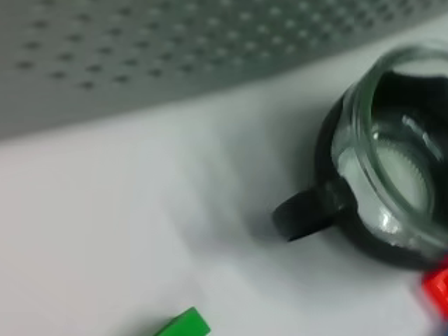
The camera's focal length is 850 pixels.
Compared with panning right, does panning the camera left carry more or less chance of the black handle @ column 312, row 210 blocking the middle of the view? Less
After the wrist spins the camera 180 degrees about its viewing axis, where does the black handle appear, right or left? Left
